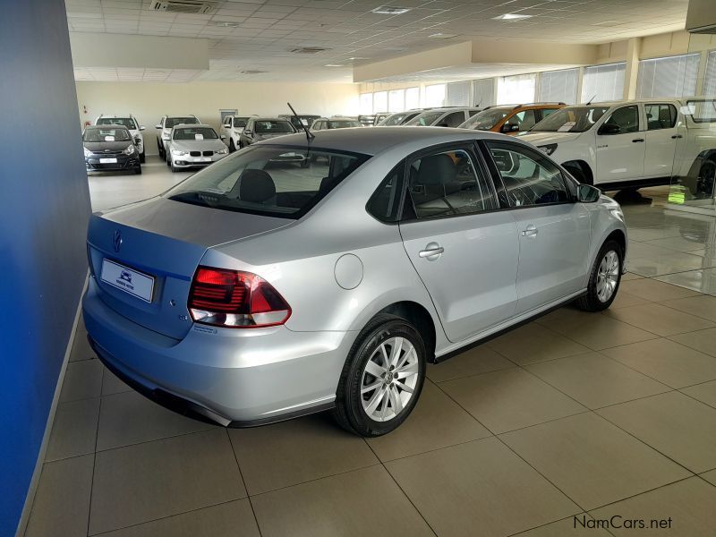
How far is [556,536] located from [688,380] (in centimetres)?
176

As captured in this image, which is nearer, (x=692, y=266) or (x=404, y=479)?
(x=404, y=479)

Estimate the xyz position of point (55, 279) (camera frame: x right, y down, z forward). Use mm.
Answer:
(-1805, 67, 3334)

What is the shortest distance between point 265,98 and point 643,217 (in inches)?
1000

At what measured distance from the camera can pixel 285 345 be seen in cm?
219

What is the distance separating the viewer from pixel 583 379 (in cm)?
334

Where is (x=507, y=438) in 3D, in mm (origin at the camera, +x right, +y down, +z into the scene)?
(733, 829, 2736)

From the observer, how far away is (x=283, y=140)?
325 centimetres

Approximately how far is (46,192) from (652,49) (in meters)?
16.5

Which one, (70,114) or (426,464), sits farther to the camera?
(70,114)

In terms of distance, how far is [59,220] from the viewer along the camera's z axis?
3854mm

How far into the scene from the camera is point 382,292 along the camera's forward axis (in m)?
2.49

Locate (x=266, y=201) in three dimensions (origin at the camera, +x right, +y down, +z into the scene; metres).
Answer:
(-0.44, -0.32, 2.66)

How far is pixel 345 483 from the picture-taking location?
240 centimetres

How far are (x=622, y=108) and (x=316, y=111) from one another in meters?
25.6

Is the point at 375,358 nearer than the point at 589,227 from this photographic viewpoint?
Yes

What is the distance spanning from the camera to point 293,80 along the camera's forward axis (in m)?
29.1

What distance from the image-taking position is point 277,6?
10.4 m

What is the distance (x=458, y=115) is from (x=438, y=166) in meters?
11.4

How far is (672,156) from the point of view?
9656mm

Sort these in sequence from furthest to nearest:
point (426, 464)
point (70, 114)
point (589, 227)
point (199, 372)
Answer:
point (70, 114)
point (589, 227)
point (426, 464)
point (199, 372)

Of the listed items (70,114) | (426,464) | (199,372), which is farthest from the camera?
(70,114)

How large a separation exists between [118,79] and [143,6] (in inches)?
474
